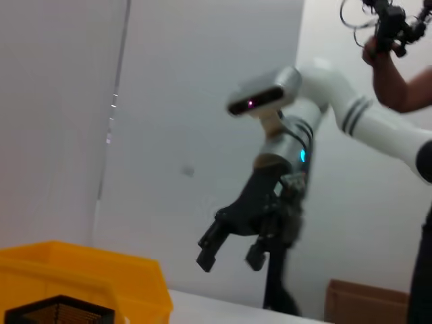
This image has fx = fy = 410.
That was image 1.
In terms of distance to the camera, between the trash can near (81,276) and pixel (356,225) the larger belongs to pixel (356,225).
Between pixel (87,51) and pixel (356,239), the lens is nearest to pixel (87,51).
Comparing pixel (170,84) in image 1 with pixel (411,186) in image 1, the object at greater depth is pixel (411,186) in image 1.
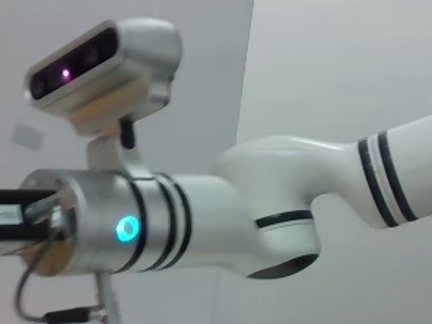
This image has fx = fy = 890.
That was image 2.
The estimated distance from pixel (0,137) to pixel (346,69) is 1.93 m.
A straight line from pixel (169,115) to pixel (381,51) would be 1.91 m long.
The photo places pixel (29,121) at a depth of 0.86 m.
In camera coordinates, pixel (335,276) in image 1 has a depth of 2.58 m.
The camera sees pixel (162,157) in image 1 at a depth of 0.94 m.
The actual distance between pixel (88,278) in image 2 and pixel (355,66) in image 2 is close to 1.94 m.
